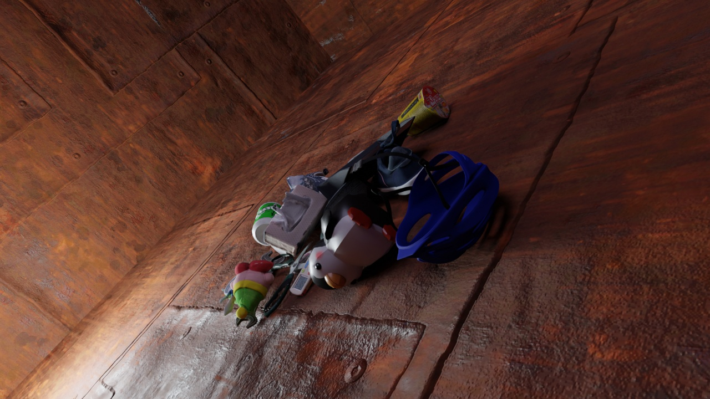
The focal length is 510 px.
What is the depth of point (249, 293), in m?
1.10
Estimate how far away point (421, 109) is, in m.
1.28
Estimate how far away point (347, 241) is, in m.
0.89
